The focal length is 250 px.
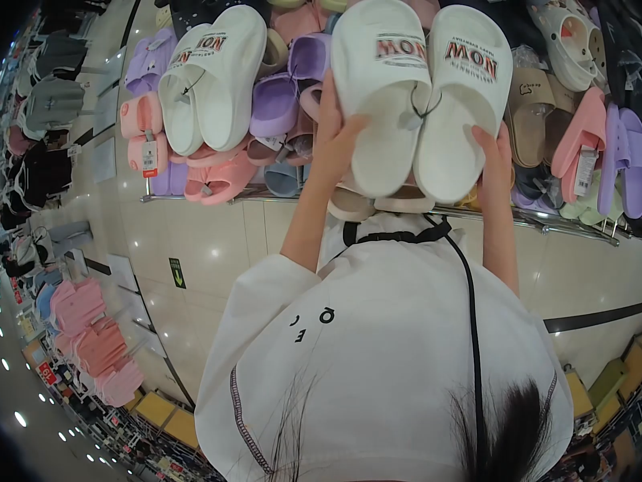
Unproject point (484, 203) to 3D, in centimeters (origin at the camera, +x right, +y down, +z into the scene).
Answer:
(20.6, -4.9, 25.9)

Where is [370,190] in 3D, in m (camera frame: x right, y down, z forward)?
(0.063, -0.066, 0.312)

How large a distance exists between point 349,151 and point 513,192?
522mm

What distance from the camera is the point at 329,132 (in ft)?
0.86

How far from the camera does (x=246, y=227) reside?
1.56 m

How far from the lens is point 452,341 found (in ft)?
0.56

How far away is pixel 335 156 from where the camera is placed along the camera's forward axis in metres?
0.27

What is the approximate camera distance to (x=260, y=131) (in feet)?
1.26

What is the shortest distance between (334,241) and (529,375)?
0.37 m

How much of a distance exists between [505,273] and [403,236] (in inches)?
6.77

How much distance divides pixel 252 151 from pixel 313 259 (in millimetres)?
304

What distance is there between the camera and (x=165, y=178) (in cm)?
62.0

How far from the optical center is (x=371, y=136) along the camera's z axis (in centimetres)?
28.2

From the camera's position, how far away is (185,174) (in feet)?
1.97

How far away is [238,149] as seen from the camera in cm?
51.2

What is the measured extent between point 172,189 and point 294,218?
20.34 inches

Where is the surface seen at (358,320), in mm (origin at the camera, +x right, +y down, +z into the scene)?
(31, 66, 195)
